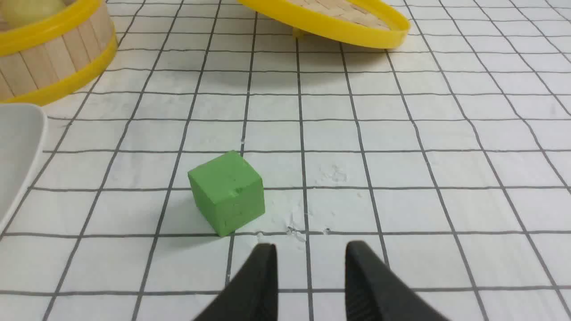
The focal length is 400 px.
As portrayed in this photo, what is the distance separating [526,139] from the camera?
1.113ft

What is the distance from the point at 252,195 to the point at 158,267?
0.072 meters

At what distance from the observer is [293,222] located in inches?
10.76

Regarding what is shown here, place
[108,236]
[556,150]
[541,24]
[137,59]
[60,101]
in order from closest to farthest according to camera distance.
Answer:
[108,236] → [556,150] → [60,101] → [137,59] → [541,24]

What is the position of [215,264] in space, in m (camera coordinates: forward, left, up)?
(0.249, 0.048, -0.060)

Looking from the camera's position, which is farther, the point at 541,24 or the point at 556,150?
the point at 541,24

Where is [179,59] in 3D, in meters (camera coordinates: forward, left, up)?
(0.429, 0.120, 0.115)

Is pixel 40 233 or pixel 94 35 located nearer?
pixel 40 233

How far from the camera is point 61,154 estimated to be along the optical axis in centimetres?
31.9

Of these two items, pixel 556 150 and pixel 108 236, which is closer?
pixel 108 236

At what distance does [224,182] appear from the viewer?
9.80 inches

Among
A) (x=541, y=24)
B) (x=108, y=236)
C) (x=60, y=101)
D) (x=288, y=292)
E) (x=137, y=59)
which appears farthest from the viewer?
(x=541, y=24)

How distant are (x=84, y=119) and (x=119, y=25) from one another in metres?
0.185

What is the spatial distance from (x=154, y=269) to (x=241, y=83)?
0.697ft

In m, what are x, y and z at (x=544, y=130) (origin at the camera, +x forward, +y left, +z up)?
(0.348, -0.215, 0.032)

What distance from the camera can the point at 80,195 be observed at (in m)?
0.288

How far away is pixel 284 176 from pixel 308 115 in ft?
0.267

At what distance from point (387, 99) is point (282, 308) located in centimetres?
23.0

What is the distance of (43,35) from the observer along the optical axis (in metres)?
0.336

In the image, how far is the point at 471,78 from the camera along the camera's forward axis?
0.410 m

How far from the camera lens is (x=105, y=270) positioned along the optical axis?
245 mm

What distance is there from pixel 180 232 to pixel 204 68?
0.210 meters

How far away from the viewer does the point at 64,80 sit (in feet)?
1.203
